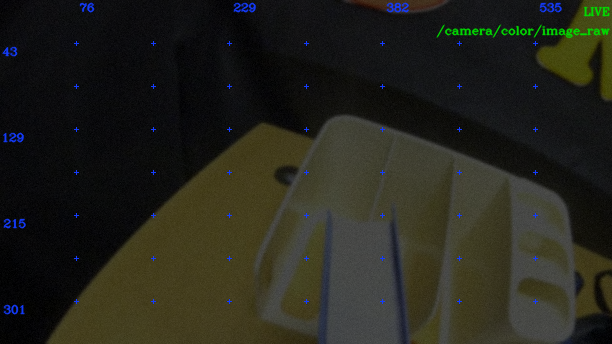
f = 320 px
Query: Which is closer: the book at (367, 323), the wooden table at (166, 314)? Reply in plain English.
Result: Comparing the book at (367, 323) and the wooden table at (166, 314), the smaller distance from the camera belongs to the book.
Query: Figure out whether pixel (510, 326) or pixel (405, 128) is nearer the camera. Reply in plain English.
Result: Depth-wise, of pixel (405, 128) and pixel (510, 326), the nearer is pixel (510, 326).
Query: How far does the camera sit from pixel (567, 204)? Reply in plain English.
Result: The depth of pixel (567, 204) is 0.463 metres.
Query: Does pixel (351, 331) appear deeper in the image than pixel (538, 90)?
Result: No
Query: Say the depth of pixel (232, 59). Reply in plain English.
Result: Seen from the camera, pixel (232, 59) lies at a depth of 0.613 metres.
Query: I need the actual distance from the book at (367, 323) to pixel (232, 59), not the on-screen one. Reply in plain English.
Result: As the crow flies, the book at (367, 323) to pixel (232, 59) is 0.640 metres.
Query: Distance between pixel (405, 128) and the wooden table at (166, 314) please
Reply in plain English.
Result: From pixel (405, 128) to the wooden table at (166, 314) it is 0.509 metres.
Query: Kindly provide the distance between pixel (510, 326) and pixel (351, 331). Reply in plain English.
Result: Between pixel (510, 326) and pixel (351, 331), the distance is 0.222 metres.
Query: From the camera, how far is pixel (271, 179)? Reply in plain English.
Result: From the lens, pixel (271, 179) is about 0.512 metres away.
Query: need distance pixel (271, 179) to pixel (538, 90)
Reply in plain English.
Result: The estimated distance from pixel (538, 90) to pixel (271, 179) is 0.494 metres.
